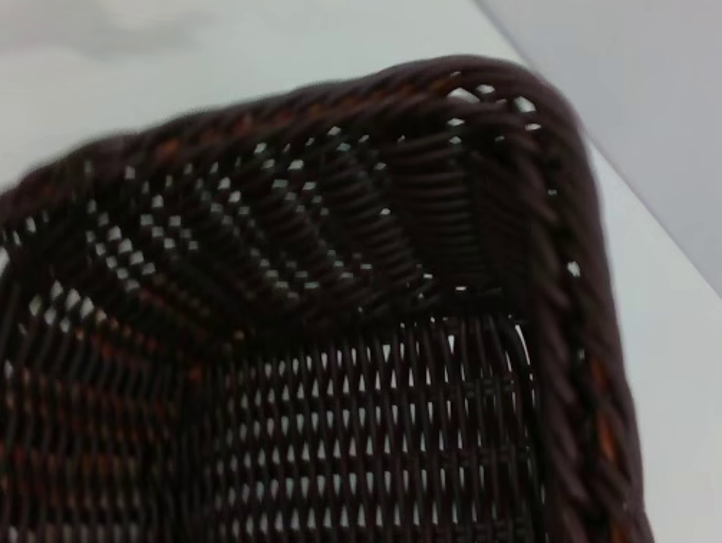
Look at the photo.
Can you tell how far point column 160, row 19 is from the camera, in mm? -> I'd estimate 506 millimeters.
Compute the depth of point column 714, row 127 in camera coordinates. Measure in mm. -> Point column 714, row 127 sits about 458 millimeters away.
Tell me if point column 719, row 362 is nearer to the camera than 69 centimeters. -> yep
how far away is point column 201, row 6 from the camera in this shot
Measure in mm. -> It's 521 millimeters away.
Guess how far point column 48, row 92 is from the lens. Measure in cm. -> The camera is 45.5 centimeters from point column 48, row 92.
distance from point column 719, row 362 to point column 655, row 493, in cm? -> Approximately 9.0 centimeters.
